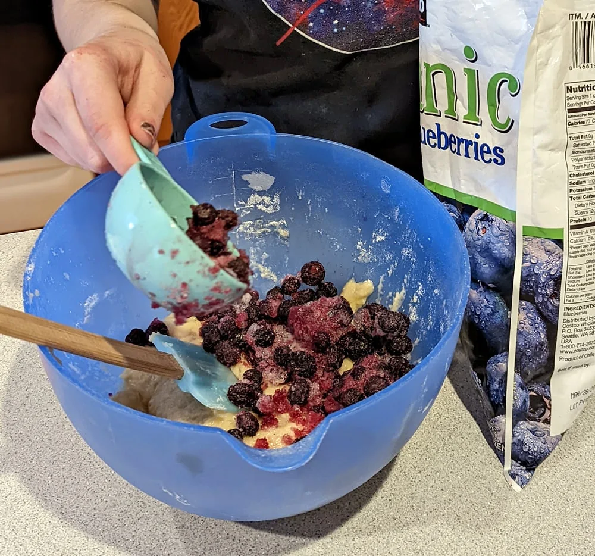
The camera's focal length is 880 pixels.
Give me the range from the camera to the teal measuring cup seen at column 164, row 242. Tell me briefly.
42.7cm.
